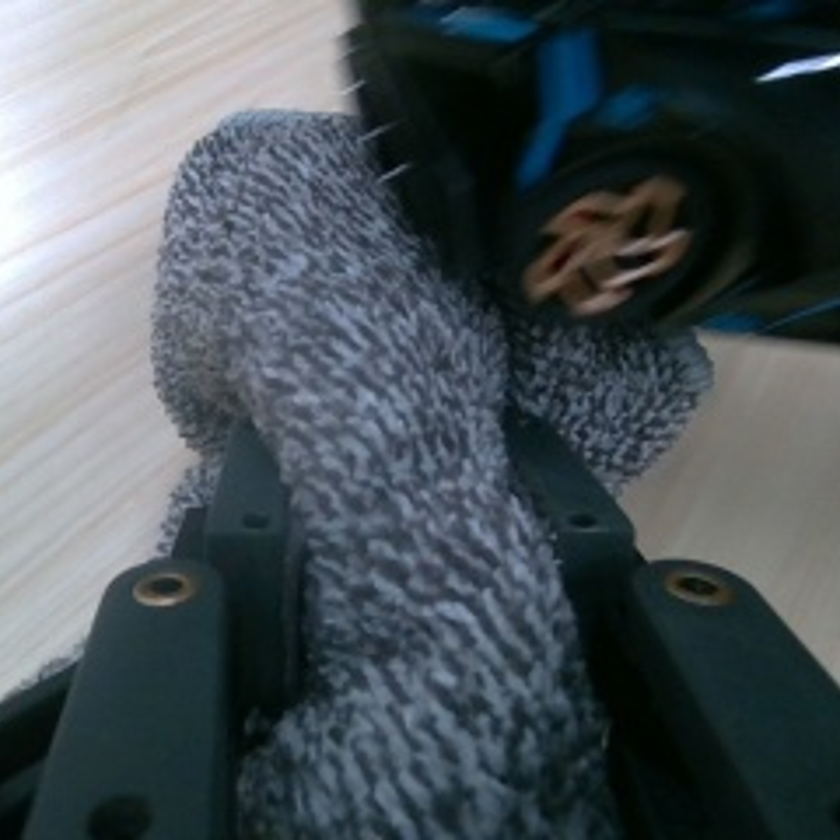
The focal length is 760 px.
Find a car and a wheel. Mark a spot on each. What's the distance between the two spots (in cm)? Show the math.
Car: at (761, 166), depth ≈ 8.3 cm
Wheel: at (638, 225), depth ≈ 8.7 cm
Gap in the image plane ≈ 1.3 cm
Depth gap = 8.7 − 8.3 = 0.4 cm
Total distance = √(gap in the image plane² + depth gap²) = √(1.3² + 0.4²) = 1.4 cm
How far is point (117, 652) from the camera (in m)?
0.06
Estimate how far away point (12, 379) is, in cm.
18.9
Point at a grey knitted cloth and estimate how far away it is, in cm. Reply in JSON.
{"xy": [323, 341], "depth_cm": 7.9}
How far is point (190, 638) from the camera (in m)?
0.07
